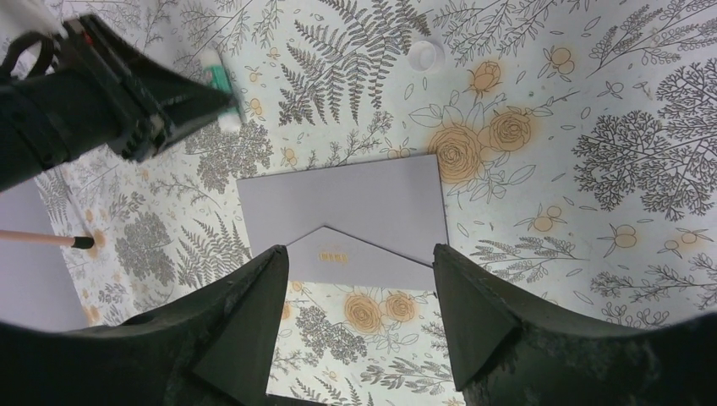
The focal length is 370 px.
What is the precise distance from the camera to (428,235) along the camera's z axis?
11.42 inches

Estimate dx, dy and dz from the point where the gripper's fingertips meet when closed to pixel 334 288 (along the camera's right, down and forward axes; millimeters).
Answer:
(-26, 61, 205)

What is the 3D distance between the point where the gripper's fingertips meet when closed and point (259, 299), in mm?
51

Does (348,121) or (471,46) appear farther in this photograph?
(348,121)

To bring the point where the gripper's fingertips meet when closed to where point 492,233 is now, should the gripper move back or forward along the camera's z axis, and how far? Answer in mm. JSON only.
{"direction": "forward", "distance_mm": 117}

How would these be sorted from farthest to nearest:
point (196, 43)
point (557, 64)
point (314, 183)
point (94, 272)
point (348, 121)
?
point (94, 272)
point (196, 43)
point (314, 183)
point (348, 121)
point (557, 64)

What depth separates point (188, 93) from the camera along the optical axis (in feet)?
1.013

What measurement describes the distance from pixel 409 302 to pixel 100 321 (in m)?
0.614

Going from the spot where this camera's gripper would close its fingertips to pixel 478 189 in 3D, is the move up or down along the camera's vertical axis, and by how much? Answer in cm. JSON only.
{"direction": "up", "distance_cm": 3.1}

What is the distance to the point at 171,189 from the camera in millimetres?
444

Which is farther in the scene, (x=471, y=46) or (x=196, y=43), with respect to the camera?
(x=196, y=43)

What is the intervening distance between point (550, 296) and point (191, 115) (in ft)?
1.036

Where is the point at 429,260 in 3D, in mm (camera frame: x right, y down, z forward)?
(54, 43, 296)

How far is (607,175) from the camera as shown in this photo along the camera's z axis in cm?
22.4

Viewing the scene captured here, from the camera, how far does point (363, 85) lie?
0.289 metres

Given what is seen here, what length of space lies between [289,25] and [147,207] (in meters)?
0.321

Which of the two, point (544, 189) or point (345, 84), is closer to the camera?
point (544, 189)

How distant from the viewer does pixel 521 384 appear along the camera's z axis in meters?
0.068

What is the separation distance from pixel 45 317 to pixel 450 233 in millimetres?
809

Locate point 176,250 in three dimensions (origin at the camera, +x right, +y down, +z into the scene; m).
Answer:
(-0.241, 0.057, 0.472)

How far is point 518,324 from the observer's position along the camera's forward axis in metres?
0.070

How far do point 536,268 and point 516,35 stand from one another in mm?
157

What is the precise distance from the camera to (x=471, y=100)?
0.826ft

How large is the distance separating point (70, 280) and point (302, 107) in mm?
676

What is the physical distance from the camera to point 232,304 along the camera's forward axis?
0.088m

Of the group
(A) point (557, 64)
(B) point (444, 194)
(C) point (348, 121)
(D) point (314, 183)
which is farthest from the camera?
(D) point (314, 183)

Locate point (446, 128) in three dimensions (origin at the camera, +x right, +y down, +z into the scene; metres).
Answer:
(0.061, -0.057, 0.265)
